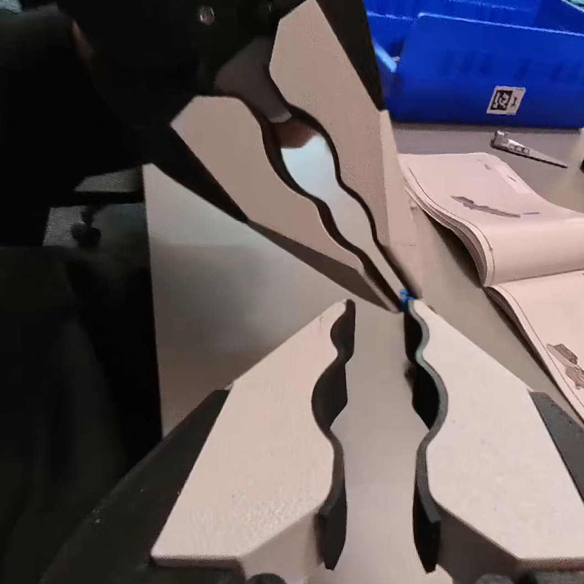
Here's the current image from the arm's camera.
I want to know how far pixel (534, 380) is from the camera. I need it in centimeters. 24 centimeters
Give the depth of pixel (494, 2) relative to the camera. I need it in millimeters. 615 millimeters
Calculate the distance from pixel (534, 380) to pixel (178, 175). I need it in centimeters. 22 centimeters
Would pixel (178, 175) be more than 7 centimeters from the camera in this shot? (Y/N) Y
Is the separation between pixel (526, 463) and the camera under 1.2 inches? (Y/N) N
